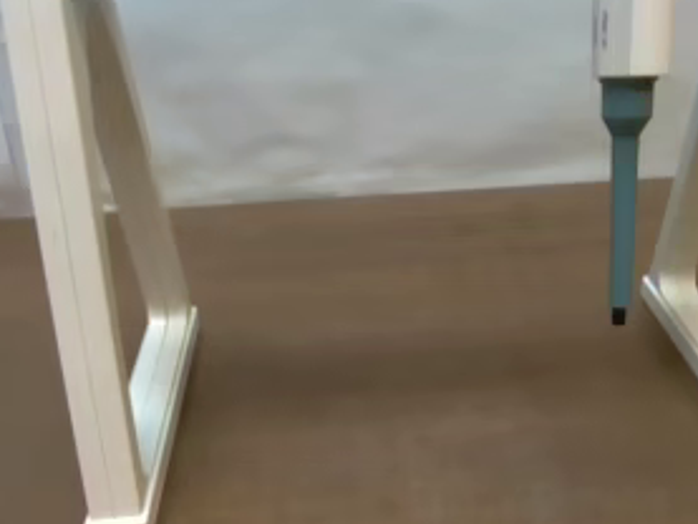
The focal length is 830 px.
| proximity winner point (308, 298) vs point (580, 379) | point (580, 379) |
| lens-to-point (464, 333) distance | 46.3 cm |
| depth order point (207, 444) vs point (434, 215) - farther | point (434, 215) |
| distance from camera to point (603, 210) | 59.1 cm |
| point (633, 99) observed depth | 27.1 cm |
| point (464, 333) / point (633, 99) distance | 21.6 cm |
